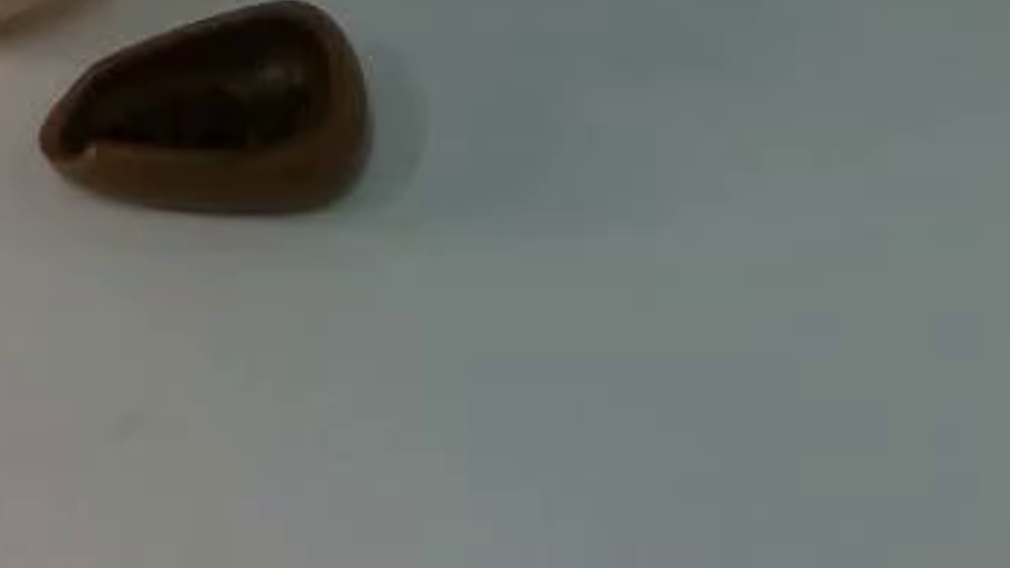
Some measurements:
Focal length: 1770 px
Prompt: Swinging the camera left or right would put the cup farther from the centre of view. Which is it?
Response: right

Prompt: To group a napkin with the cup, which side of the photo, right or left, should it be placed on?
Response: left

